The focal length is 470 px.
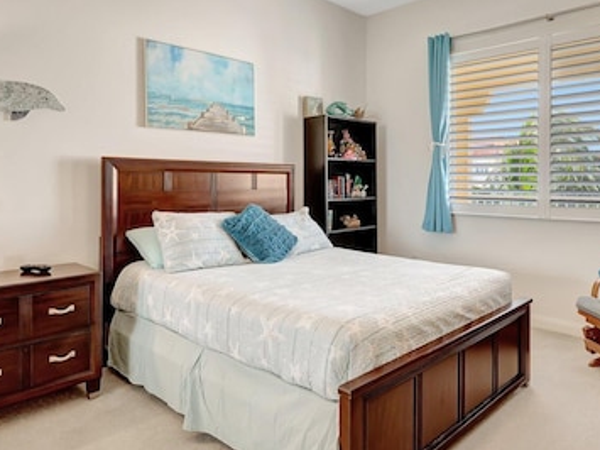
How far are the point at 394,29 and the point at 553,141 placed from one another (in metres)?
2.15

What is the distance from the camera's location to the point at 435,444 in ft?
7.26

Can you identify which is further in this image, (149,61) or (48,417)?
(149,61)

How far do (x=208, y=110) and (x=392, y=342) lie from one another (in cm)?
271

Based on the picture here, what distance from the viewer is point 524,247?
4045mm

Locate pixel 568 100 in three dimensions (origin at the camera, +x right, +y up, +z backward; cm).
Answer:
(225, 104, -364)

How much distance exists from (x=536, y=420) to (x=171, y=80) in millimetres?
3408

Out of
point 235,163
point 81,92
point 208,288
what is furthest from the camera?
point 235,163

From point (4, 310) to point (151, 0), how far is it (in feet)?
7.77

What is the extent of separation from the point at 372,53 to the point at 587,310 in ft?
11.5

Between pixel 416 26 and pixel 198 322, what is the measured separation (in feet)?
12.3

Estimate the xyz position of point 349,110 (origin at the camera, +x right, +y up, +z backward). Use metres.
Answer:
(0.53, 1.20, -4.83)

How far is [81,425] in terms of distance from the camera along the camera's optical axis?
2754mm

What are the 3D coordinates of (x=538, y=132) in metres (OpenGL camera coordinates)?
(2.08, 0.81, -3.85)

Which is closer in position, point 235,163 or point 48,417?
point 48,417

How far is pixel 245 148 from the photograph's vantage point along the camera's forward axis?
169 inches

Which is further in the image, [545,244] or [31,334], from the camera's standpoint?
[545,244]

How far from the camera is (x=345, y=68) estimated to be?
506cm

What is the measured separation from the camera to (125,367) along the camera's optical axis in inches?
128

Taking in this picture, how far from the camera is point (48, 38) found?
10.6 feet

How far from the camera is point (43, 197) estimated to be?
3.29 m

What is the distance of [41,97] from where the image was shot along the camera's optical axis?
126 inches

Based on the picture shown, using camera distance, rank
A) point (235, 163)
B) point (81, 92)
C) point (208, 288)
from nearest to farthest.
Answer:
point (208, 288)
point (81, 92)
point (235, 163)
